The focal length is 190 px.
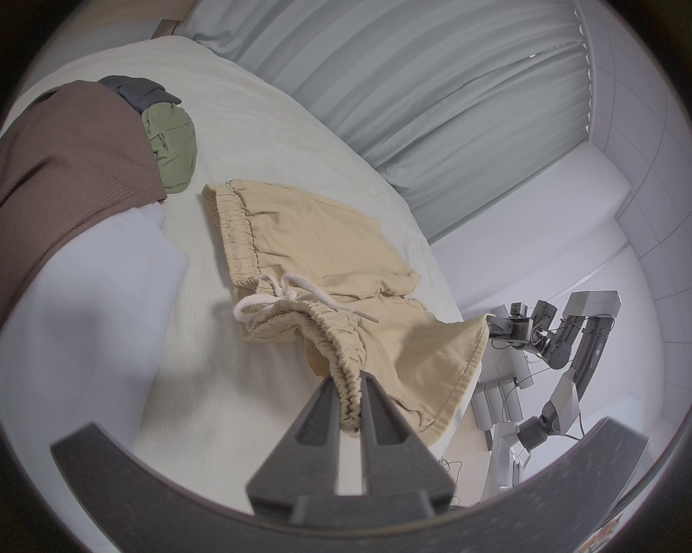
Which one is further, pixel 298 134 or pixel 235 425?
pixel 298 134

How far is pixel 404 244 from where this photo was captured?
70.0cm

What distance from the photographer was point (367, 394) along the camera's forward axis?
71 mm

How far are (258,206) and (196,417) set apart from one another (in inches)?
7.68

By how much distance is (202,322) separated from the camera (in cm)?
12.8

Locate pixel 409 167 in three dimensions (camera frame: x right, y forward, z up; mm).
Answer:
(486, 1254, 833)

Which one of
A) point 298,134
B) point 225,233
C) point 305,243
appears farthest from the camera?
point 298,134

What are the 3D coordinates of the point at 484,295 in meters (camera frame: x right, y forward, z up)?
(1.654, 1.924, -0.211)

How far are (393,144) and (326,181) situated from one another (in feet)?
3.241

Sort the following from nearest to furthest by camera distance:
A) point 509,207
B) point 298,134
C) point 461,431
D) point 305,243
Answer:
point 305,243
point 298,134
point 461,431
point 509,207

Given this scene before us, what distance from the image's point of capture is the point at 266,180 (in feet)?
0.873

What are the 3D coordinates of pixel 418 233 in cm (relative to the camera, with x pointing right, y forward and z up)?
(47.2, 115.9, 28.7)

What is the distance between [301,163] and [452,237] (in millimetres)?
2183

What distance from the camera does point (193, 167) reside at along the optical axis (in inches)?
6.45

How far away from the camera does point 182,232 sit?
0.142 metres

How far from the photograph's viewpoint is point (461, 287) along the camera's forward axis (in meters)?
2.042

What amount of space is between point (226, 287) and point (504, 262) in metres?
2.491

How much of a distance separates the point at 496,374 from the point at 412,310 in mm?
2575

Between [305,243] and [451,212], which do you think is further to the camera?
[451,212]

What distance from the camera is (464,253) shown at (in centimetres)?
198.0

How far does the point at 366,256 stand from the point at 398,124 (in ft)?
3.853

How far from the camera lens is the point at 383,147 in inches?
43.08

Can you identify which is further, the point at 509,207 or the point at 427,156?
the point at 509,207
